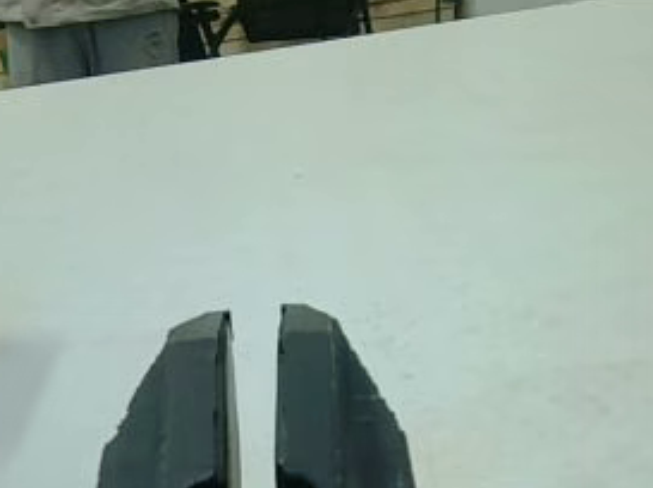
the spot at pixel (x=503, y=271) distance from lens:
9 in
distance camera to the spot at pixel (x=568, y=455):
6 in
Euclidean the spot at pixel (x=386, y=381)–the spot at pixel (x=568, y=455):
2 in
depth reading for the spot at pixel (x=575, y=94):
17 in
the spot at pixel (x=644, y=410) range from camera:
6 in
